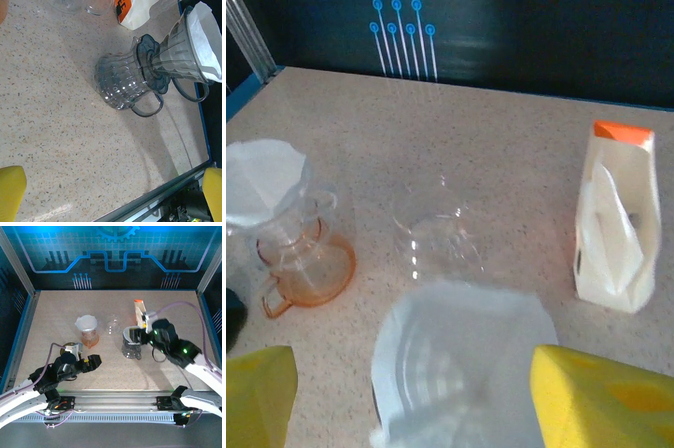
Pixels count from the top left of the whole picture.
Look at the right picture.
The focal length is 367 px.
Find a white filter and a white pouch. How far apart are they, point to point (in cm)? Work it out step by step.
White filter: at (246, 182), depth: about 31.7 cm
White pouch: at (614, 224), depth: about 32.3 cm
Gap across the image: about 32.6 cm
Depth gap = 32.3 - 31.7 = 0.6 cm
Distance = sqrt(gap across the image^2 + depth gap^2) = sqrt(32.6^2 + 0.6^2) = 32.6 cm
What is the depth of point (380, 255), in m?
0.464
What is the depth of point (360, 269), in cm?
45.7
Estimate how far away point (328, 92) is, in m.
0.709
